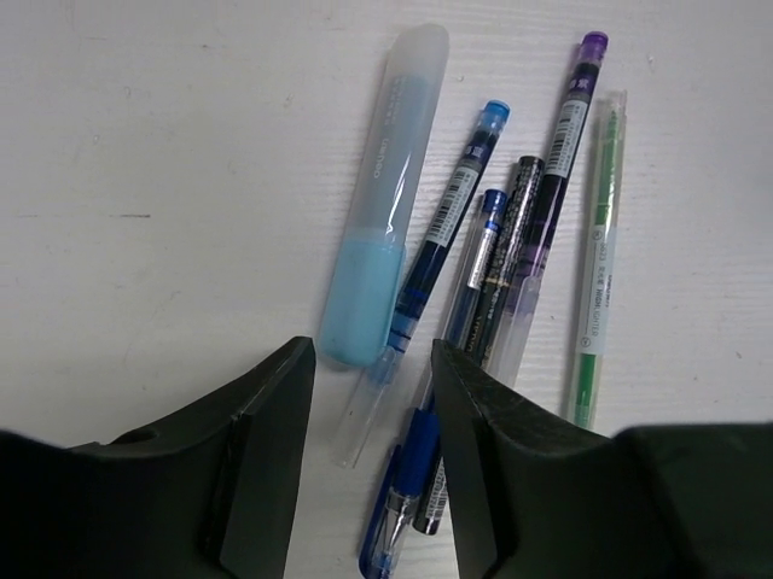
Prompt: Which side would I find the green pen at <599, 258> on relative to my fingers, left or right? Answer in a sentence.
Response: To center on the green pen at <599, 258>, the arm must translate right.

Prompt: Do you know how far the fingertips are from the pale blue translucent highlighter at <371, 253>, in inches? Answer in a sentence.
Response: Distance from the claw tips to the pale blue translucent highlighter at <371, 253> is estimated at 1.2in.

Prompt: Could you work out how far sideways the hand needs to shift to line up with the blue pen at <358, 416>, in inches? Answer in a sentence.
Response: The off-center distance of the blue pen at <358, 416> from the gripper centerline is 0.2in to the left.

